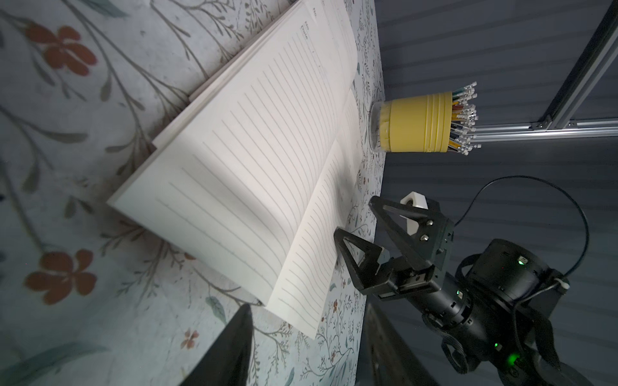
### In which lateral direction, left or right, does the notebook sit relative to the gripper?
Should be left.

### Looking down the gripper's axis, how far ahead of the tips is the notebook?
The notebook: 5.3 cm.

### Should the gripper go up or down in the onboard camera view so it's aimed squarely at the notebook?
The gripper should go up.

